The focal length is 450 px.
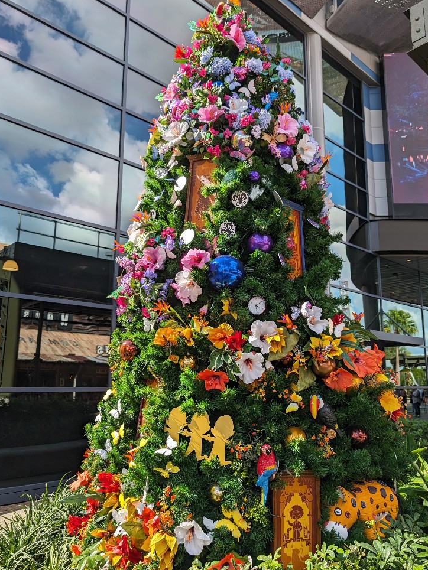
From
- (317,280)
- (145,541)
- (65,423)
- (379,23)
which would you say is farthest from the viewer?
(379,23)

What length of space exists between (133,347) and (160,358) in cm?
34

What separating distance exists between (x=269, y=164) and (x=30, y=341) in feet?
15.7

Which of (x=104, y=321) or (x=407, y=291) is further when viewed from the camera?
(x=407, y=291)

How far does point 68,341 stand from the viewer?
6.80 m

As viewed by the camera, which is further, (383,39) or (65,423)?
(383,39)

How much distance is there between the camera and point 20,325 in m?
6.37

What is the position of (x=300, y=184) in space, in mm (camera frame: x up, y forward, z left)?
(705, 3155, -608)

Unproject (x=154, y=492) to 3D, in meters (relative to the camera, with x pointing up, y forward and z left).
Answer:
(-1.17, 2.52, 0.34)

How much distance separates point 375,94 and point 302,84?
3.76 meters

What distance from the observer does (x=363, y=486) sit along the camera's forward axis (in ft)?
8.78

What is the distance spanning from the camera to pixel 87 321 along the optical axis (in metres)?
7.10

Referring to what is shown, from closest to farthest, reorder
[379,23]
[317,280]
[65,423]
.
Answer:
[317,280]
[65,423]
[379,23]

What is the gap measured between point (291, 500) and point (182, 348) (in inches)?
41.6

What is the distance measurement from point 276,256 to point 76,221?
196 inches

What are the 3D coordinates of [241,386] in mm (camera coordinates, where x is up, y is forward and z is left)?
(-601, 2639, -162)

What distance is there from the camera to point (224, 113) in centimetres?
308

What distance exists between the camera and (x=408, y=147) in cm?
1341

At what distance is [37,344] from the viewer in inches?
255

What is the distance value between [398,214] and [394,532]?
11912mm

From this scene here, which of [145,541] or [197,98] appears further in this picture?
[197,98]

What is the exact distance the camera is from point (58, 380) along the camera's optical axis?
21.8 ft

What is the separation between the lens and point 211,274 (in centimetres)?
277
